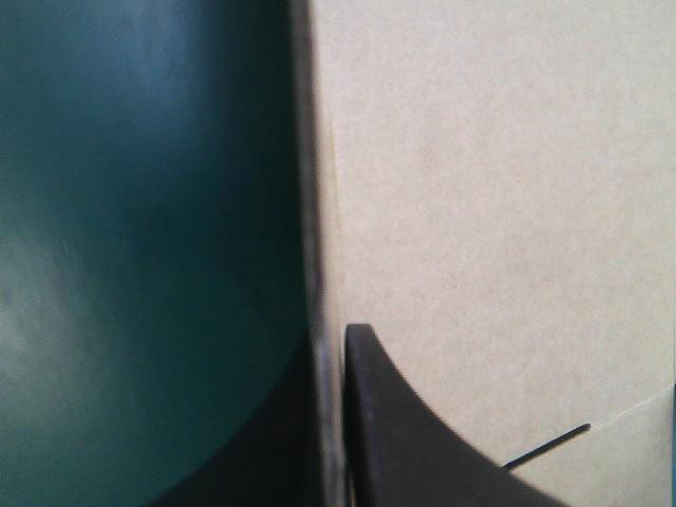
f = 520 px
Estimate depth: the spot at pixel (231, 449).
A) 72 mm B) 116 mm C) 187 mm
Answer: A)
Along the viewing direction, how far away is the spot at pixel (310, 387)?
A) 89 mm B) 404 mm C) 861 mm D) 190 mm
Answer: A)
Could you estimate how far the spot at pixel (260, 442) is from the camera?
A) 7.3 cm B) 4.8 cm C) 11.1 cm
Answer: A)
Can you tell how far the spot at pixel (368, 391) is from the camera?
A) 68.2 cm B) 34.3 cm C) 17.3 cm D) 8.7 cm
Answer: D)
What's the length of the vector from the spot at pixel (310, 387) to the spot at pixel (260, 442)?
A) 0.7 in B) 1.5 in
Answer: A)
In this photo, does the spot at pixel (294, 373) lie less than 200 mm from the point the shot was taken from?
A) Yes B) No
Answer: A)
